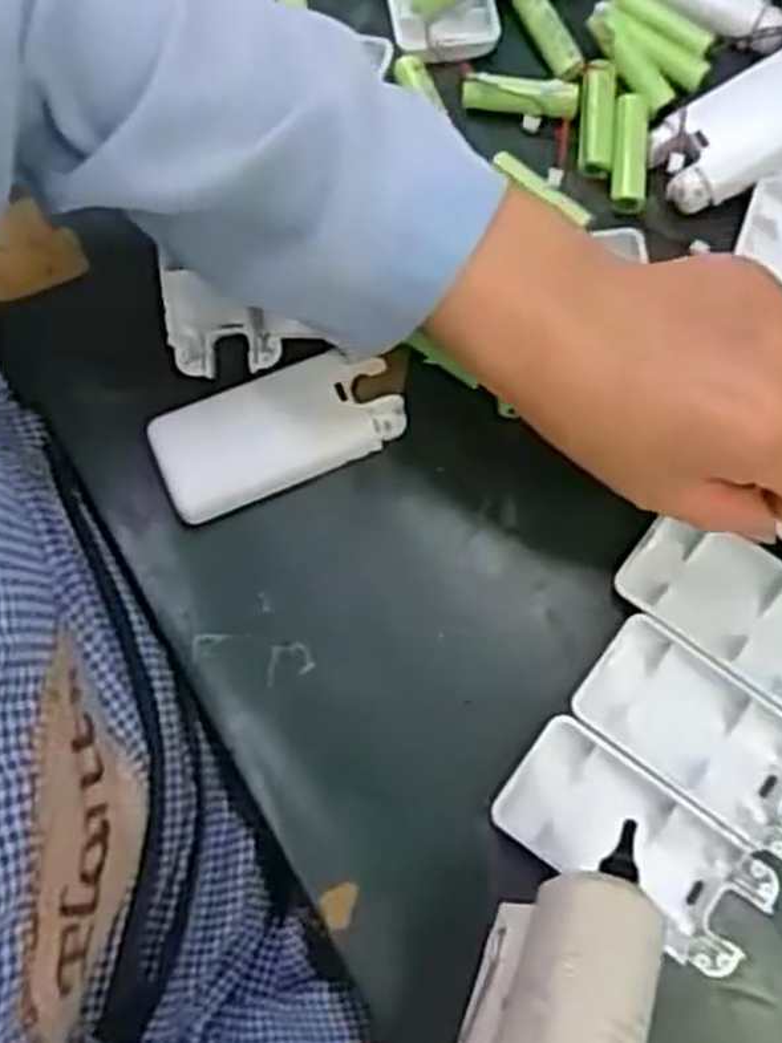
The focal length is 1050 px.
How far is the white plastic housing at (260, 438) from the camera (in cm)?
41.0
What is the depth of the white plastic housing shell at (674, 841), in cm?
36.4
